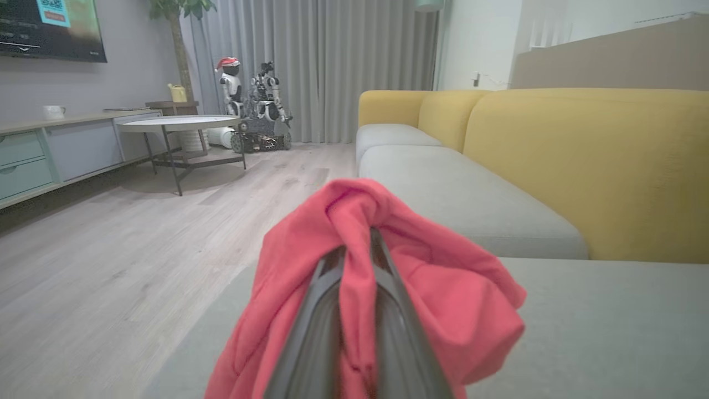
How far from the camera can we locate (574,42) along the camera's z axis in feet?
3.80

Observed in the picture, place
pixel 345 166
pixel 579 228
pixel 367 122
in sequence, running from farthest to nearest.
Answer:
pixel 367 122 → pixel 345 166 → pixel 579 228

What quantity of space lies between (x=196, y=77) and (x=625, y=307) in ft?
14.75

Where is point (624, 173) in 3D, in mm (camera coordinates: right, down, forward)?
(634, -90, 613)

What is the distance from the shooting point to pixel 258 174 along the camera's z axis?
2288 mm

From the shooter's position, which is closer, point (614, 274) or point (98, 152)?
point (614, 274)

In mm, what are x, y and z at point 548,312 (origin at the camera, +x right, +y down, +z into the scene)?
(252, 133, 347)

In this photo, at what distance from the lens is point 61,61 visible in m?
1.77

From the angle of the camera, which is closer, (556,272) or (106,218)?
(556,272)

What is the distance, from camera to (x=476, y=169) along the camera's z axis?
1.10 m

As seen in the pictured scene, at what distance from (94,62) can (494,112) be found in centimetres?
295.7

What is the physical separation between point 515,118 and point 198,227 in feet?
5.17

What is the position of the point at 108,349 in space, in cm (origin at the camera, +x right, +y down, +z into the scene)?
(-69.4, 38.7, 71.9)

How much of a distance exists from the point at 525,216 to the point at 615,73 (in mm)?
770

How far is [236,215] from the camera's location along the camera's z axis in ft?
5.06

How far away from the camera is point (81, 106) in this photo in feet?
6.42

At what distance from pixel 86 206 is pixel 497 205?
2260 mm

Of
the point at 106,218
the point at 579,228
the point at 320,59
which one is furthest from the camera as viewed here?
the point at 320,59

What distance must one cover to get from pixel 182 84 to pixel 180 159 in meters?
1.00

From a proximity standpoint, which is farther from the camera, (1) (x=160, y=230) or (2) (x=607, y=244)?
(1) (x=160, y=230)

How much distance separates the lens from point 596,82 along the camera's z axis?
103.3cm

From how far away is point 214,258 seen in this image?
3.741 feet

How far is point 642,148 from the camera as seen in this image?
1.889 feet
